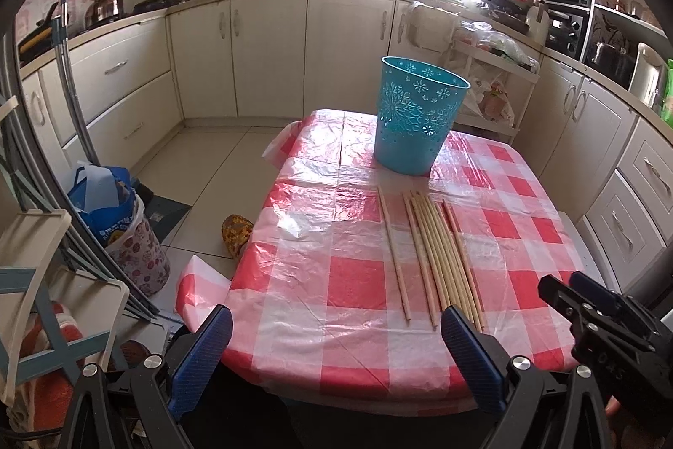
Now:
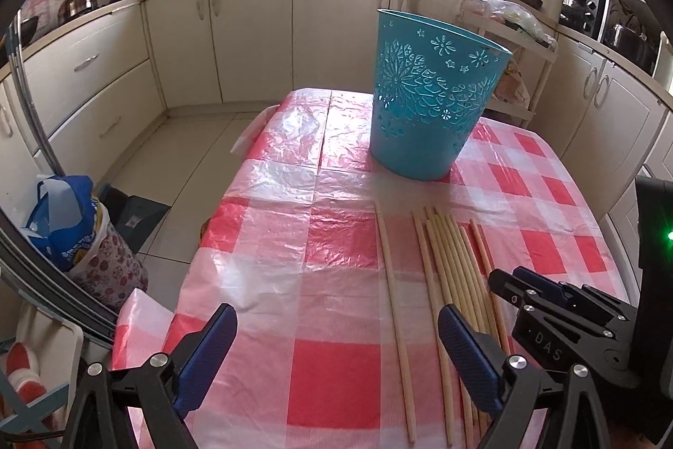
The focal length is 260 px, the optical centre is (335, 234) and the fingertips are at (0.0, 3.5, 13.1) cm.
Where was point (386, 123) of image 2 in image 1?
[385, 136]
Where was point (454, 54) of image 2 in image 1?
[427, 91]
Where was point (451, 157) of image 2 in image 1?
[429, 159]
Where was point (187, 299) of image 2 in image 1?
[259, 234]
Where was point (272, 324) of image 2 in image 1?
[316, 247]
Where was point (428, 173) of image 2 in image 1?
[413, 170]
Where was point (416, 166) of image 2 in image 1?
[405, 165]
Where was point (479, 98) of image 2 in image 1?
[445, 118]
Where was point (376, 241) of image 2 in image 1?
[379, 208]
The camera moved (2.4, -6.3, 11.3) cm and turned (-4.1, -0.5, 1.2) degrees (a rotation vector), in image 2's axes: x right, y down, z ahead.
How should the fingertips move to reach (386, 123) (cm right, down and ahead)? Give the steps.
Same point in image 1: (385, 136)
Lens distortion: too large to triangulate
Depth ≈ 23.2 cm
Right of the camera ≈ 5.0 cm
Down from the camera ≈ -10.7 cm
Offset = (right, down, depth) − fingertips = (5.0, -10.7, 23.2) − (0.0, 3.5, 13.1) = (5.0, -14.2, 10.1) cm
Would the fingertips close on that exact spot? no
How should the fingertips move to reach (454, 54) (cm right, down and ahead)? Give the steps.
Same point in image 1: (427, 91)
Lens distortion: too large to triangulate
Depth ≈ 14.2 cm
Right of the camera ≈ 8.8 cm
Down from the camera ≈ -13.2 cm
Offset = (right, down, depth) − fingertips = (8.8, -13.2, 14.2) − (0.0, 3.5, 13.1) = (8.8, -16.7, 1.1) cm
Would the fingertips close on that exact spot? no
